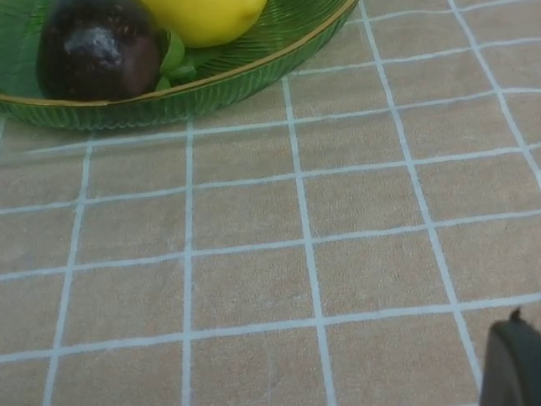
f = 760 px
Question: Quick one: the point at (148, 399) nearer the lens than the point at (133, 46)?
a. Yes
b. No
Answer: a. Yes

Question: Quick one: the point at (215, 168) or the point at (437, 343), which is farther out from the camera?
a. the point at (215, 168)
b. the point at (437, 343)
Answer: a. the point at (215, 168)

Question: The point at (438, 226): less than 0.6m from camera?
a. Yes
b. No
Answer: a. Yes

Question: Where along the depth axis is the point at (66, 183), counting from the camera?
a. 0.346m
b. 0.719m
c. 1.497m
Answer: a. 0.346m

